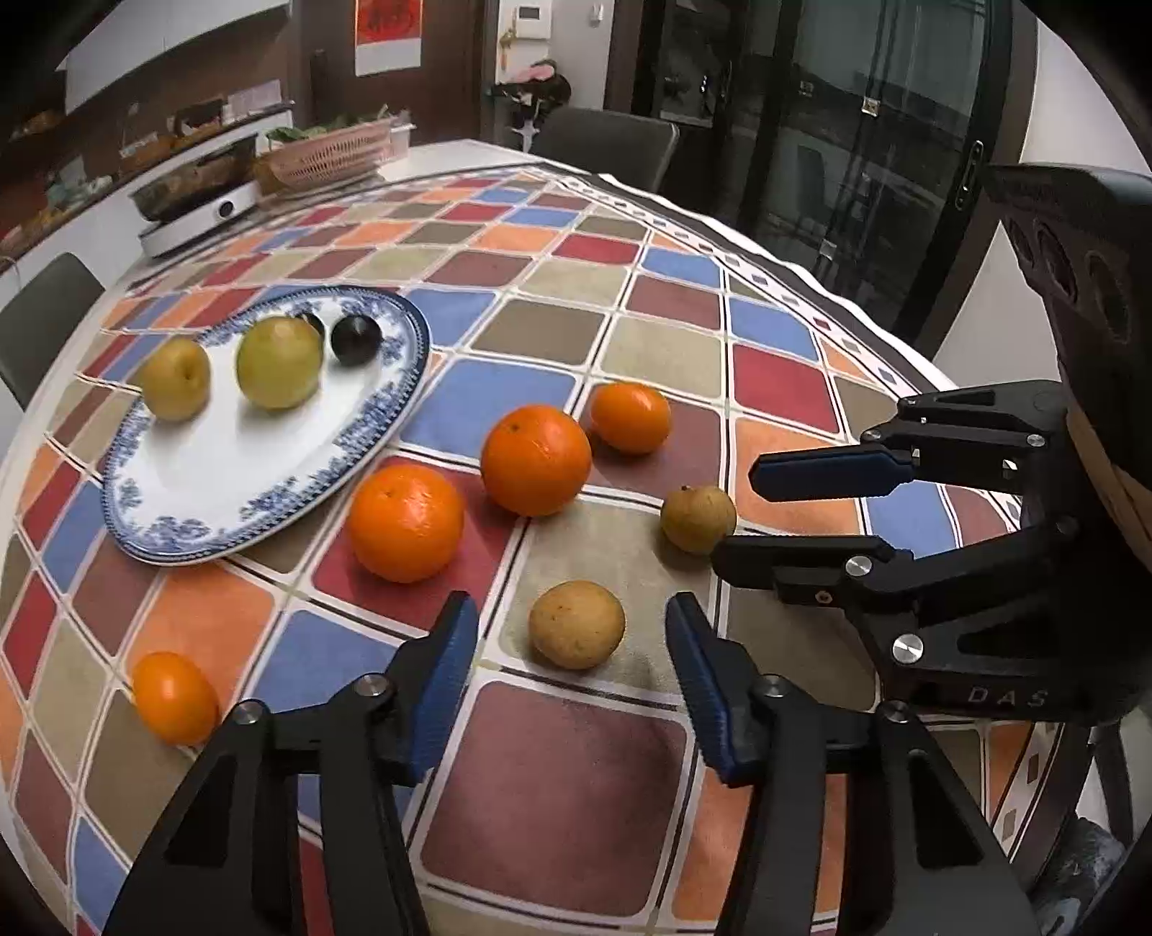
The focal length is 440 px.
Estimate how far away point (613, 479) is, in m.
0.182
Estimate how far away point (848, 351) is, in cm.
28.1
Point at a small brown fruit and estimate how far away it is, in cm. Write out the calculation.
Pixel: (698, 518)
Edge pixels: (661, 520), (736, 520)
Apparent size = 736 − 661 = 75 px
Actual size ≈ 2.7 cm
Depth = focal length × actual size ÷ apparent size = 440 × 2.7 ÷ 75 = 15.8 cm
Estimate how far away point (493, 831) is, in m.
0.098
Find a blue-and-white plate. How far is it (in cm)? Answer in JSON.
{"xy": [198, 489], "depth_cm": 15.6}
